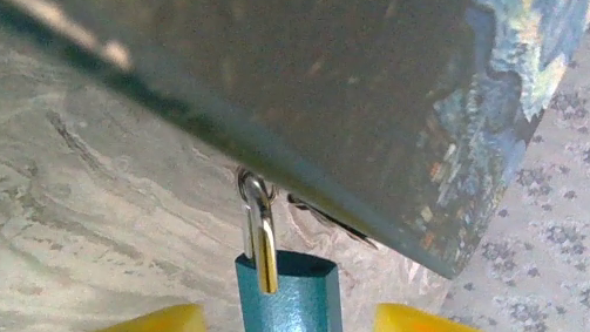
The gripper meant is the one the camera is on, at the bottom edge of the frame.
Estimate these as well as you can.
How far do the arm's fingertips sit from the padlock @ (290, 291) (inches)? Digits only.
0.5
